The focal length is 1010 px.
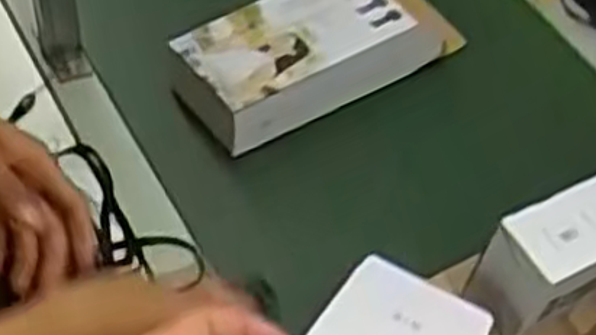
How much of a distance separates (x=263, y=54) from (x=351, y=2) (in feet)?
0.35

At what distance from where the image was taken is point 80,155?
2.618 ft

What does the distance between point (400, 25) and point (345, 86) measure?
0.07 m

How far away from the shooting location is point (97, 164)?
801mm

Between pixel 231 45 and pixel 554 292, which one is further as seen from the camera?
pixel 231 45

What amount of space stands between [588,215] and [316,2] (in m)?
0.34

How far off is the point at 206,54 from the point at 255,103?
0.07 metres

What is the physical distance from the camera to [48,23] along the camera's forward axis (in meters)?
0.89

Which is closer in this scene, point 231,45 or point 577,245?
point 577,245

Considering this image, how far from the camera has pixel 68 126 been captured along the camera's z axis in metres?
0.85

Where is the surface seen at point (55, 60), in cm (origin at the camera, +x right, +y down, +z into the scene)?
(-20.3, -9.0, 84.7)

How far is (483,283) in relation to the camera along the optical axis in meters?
0.67

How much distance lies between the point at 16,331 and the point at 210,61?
389 millimetres

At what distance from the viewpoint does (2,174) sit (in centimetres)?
58.6

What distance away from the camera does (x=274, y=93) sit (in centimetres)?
79.8

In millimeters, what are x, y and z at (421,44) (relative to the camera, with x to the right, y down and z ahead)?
(106, -106, 881)

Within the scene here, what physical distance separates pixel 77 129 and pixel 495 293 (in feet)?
1.27

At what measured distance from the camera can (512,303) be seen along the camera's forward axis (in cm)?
66.3

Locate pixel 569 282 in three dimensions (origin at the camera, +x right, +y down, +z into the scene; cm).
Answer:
(17.3, 7.3, 64.7)

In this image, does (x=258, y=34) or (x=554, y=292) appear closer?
(x=554, y=292)

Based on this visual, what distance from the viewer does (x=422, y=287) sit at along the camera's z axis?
2.182 ft
